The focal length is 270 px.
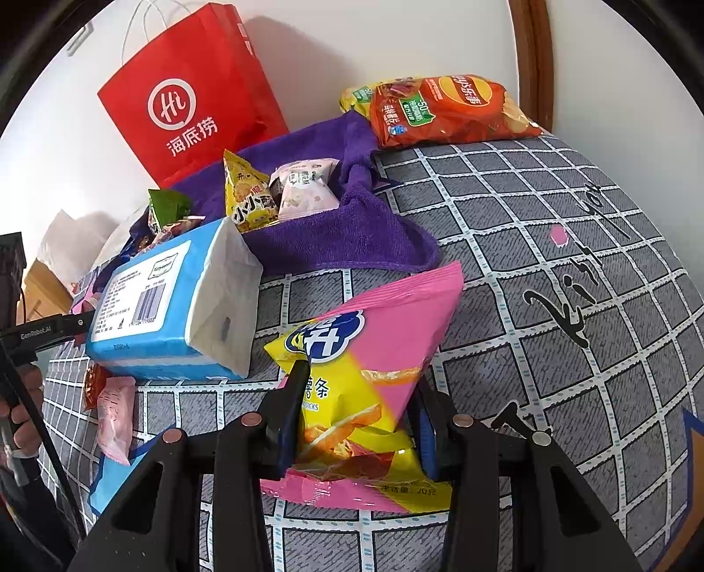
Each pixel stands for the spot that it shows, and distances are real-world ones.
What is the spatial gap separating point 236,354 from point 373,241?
10.4 centimetres

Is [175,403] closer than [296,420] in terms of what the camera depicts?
No

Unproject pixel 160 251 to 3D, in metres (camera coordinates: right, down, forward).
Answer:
(-0.138, -0.034, 0.152)

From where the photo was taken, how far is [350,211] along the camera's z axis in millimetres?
157

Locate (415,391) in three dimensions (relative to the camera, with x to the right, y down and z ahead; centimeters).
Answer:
(2.1, 3.3, 9.2)

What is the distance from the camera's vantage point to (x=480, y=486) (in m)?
0.048

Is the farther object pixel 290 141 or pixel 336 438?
pixel 290 141

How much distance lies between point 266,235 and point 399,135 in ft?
0.565

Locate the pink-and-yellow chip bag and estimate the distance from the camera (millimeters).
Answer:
[374,365], 81 millimeters

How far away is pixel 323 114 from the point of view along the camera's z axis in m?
0.387

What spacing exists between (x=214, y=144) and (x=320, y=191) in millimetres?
238

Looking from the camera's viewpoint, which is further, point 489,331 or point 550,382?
point 489,331

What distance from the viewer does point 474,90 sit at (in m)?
0.216

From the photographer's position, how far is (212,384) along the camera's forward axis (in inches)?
5.77

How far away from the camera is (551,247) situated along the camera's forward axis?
14.4 cm

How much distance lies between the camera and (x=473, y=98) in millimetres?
217

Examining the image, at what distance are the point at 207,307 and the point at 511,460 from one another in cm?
14.2

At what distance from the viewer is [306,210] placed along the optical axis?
0.208 metres
